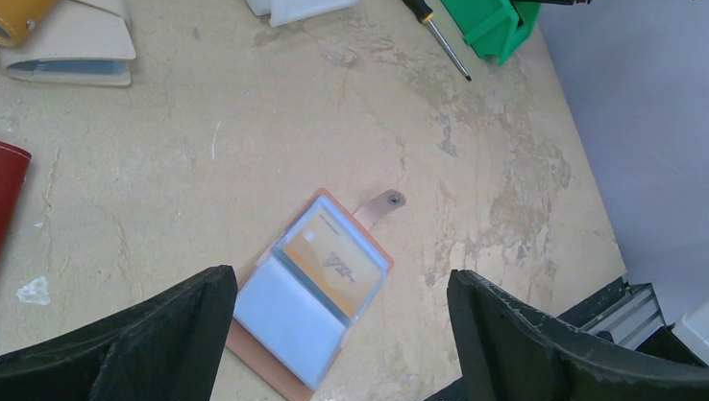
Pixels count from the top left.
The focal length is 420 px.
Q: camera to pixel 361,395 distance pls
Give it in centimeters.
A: 35.3 cm.
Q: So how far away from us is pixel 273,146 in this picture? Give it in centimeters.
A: 37.2 cm.
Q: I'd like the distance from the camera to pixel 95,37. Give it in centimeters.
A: 28.8 cm.
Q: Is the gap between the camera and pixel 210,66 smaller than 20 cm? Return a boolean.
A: False
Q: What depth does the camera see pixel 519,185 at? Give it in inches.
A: 22.5 in.
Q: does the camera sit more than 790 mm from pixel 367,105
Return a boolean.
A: False
